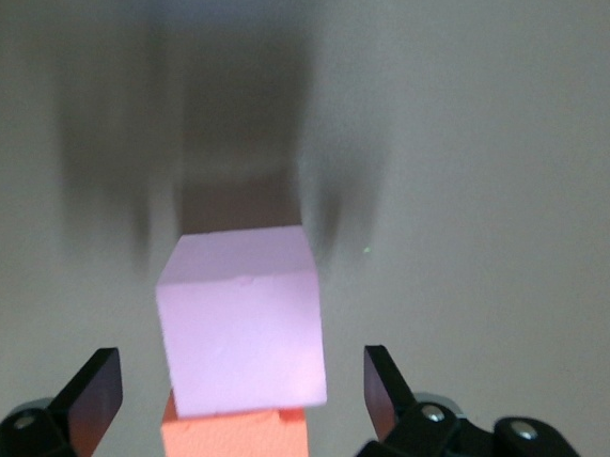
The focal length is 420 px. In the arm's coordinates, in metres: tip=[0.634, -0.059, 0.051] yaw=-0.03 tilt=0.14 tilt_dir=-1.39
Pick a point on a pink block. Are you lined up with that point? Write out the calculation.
Pink block: pixel (241, 334)
Where the gripper would land: (243, 352)
Error right in the picture ~ 0.000 m
Error up in the picture ~ 0.011 m
Picture right, in the arm's axes = (cos(yaw), sin(yaw)) = (cos(-0.03), sin(-0.03)) = (1.000, -0.030)
Picture up, in the arm's axes = (-sin(yaw), cos(yaw)) = (0.030, 1.000)
Move = error right * picture right + error up * picture up = 0.000 * (1.000, -0.030) + 0.011 * (0.030, 1.000) = (0.000, 0.011) m
New position = tip + move = (0.634, -0.059) + (0.000, 0.011) = (0.634, -0.048) m
Distance to move = sqrt(0.000**2 + 0.011**2) = 0.011 m
Lined up (within 0.02 m)? 0.011 < 0.02, so yes
